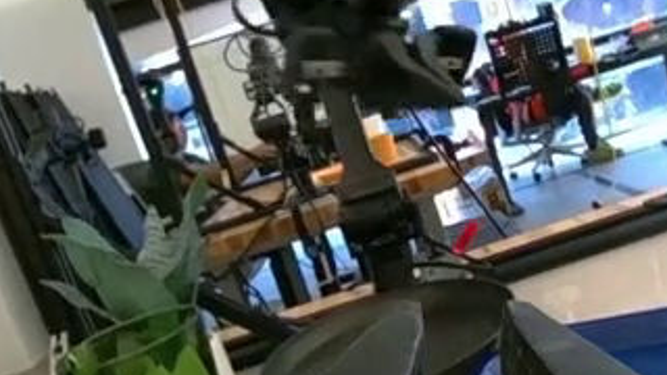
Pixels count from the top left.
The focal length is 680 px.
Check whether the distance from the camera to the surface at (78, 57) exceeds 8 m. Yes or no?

no

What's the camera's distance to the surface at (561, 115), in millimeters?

4753 mm

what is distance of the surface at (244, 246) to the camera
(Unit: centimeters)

189.5 cm

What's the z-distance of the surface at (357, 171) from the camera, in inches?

28.9 in

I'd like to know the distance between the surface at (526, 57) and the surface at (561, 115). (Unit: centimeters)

48.9 cm

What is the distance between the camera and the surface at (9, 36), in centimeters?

416.4 cm

